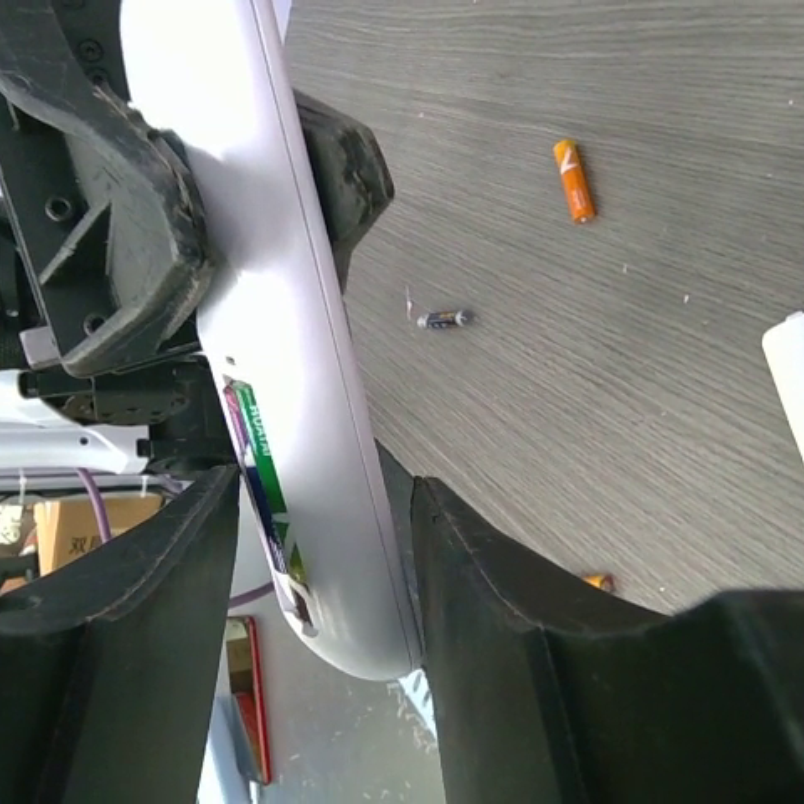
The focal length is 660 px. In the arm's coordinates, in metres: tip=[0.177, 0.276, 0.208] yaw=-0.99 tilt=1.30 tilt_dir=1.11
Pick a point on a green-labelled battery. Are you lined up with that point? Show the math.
Green-labelled battery: at (270, 486)
Going straight down, the gripper lands at: (779, 479)
Gap right in the picture ≈ 0.017 m (measured in the arm's xy plane; from this camera angle, the point appears left of the landing spot)
Gap up in the picture ≈ -0.002 m
Picture right, in the arm's axes = (cos(yaw), sin(yaw)) = (cos(-0.99), sin(-0.99)) = (0.549, -0.836)
Picture up, in the arm's axes = (-sin(yaw), cos(yaw)) = (0.836, 0.549)
Move = gap right · picture right + gap up · picture up = 0.017 · (0.549, -0.836) + (-0.002) · (0.836, 0.549) = (0.008, -0.015) m
Target = tip + move = (0.177, 0.276) + (0.008, -0.015) = (0.185, 0.261) m
Distance to move = √(0.008² + (-0.015)²) = 0.017 m
Lined up (within 0.02 m)? 0.017 < 0.02, so yes
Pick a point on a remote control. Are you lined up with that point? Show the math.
Remote control: at (283, 302)
Going straight down, the gripper lands at: (779, 479)
Gap right in the picture ≈ 0.035 m (measured in the arm's xy plane; from this camera angle, the point appears left of the landing spot)
Gap up in the picture ≈ 0.030 m
Picture right, in the arm's axes = (cos(yaw), sin(yaw)) = (cos(-0.99), sin(-0.99)) = (0.549, -0.836)
Picture up, in the arm's axes = (-sin(yaw), cos(yaw)) = (0.836, 0.549)
Move = gap right · picture right + gap up · picture up = 0.035 · (0.549, -0.836) + 0.030 · (0.836, 0.549) = (0.044, -0.013) m
Target = tip + move = (0.177, 0.276) + (0.044, -0.013) = (0.221, 0.263) m
Distance to move = √(0.044² + (-0.013)²) = 0.046 m
Lined up (within 0.02 m)? 0.046 ≥ 0.02, so no
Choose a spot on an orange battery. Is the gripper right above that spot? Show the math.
Orange battery: at (570, 180)
Going straight down, the gripper lands at: (779, 479)
Gap right in the picture ≈ -0.078 m
Gap up in the picture ≈ 0.142 m
Picture right, in the arm's axes = (cos(yaw), sin(yaw)) = (cos(-0.99), sin(-0.99)) = (0.549, -0.836)
Picture up, in the arm's axes = (-sin(yaw), cos(yaw)) = (0.836, 0.549)
Move = gap right · picture right + gap up · picture up = -0.078 · (0.549, -0.836) + 0.142 · (0.836, 0.549) = (0.076, 0.143) m
Target = tip + move = (0.177, 0.276) + (0.076, 0.143) = (0.253, 0.419) m
Distance to move = √(0.076² + 0.143²) = 0.162 m
Lined up (within 0.02 m)? 0.162 ≥ 0.02, so no
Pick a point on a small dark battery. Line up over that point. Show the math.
Small dark battery: at (443, 319)
Going straight down, the gripper lands at: (779, 479)
Gap right in the picture ≈ -0.181 m
Gap up in the picture ≈ 0.095 m
Picture right, in the arm's axes = (cos(yaw), sin(yaw)) = (cos(-0.99), sin(-0.99)) = (0.549, -0.836)
Picture up, in the arm's axes = (-sin(yaw), cos(yaw)) = (0.836, 0.549)
Move = gap right · picture right + gap up · picture up = -0.181 · (0.549, -0.836) + 0.095 · (0.836, 0.549) = (-0.020, 0.203) m
Target = tip + move = (0.177, 0.276) + (-0.020, 0.203) = (0.157, 0.479) m
Distance to move = √((-0.020)² + 0.203²) = 0.204 m
Already lined up (within 0.02 m)? 0.204 ≥ 0.02, so no
